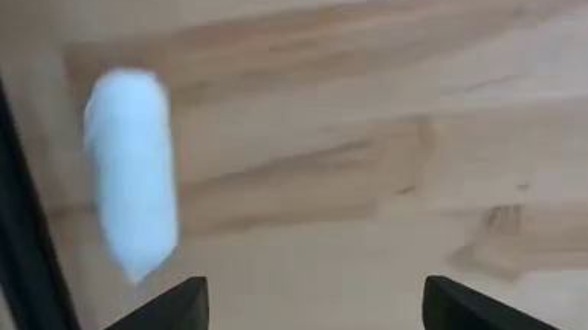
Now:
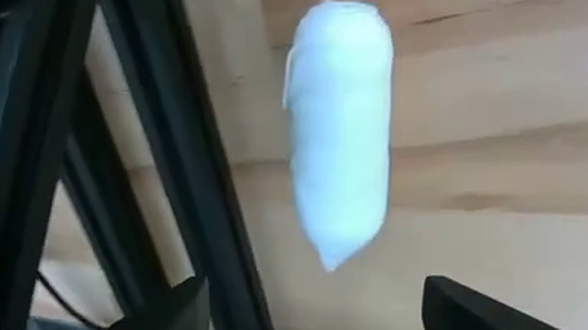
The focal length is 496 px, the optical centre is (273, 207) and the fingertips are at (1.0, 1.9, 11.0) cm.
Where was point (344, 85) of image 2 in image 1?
[130, 127]
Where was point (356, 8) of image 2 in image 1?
[135, 72]
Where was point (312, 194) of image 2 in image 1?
[113, 218]
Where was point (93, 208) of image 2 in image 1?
out of view
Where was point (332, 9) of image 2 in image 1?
[117, 73]
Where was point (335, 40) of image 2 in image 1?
[120, 94]
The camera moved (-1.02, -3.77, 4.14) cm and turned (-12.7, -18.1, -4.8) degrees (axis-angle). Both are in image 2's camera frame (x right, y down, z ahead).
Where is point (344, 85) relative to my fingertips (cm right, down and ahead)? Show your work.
Same point in image 1: (130, 127)
Lens distortion: small
With the camera's turn undone = (130, 127) rotated by (12.7, 18.1, 4.8) degrees = (299, 7)
Parallax in y = 7 - 85 = -78 px
Pixels from centre = 7 - 207 = -200 px
Depth = (focal length × move down - pixels from centre × move ahead) / parallax = (496 × (-3.77) - (-200) × 4.14) / (-78) = (-1869.92 - (-828)) / (-78) = -1041.92 / (-78) = 13.4 cm
Right of the camera = (x - centre x) × depth / focal length = (344 - 273) × 13.4 / 496 = 1.9 cm
Down from the camera = (y - centre y) × depth / focal length = (85 - 207) × 13.4 / 496 = -3.3 cm
From the fingertips = (right, down, depth) - fingertips = (1.9, -3.3, 13.4) - (1.0, 1.9, 11.0) = (0.9, -5.2, 2.4) cm
Would the fingertips close on that exact spot? no
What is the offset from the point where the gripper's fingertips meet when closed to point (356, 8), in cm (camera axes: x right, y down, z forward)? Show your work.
Same point in image 1: (135, 72)
Lens distortion: small
With the camera's turn undone = (135, 72) rotated by (12.7, 18.1, 4.8) degrees = (308, -55)
Parallax in y = -55 - 8 = -63 px
Pixels from centre = -55 - 207 = -262 px
Depth = (focal length × move down - pixels from centre × move ahead) / parallax = (496 × (-3.77) - (-262) × 4.14) / (-63) = (-1869.92 - (-1084.68)) / (-63) = -785.24 / (-63) = 12.5 cm
Right of the camera = (x - centre x) × depth / focal length = (356 - 273) × 12.5 / 496 = 2.1 cm
Down from the camera = (y - centre y) × depth / focal length = (8 - 207) × 12.5 / 496 = -5.0 cm
From the fingertips = (right, down, depth) - fingertips = (2.1, -5.0, 12.5) - (1.0, 1.9, 11.0) = (1.1, -6.9, 1.5) cm
Would the fingertips close on that exact spot? no
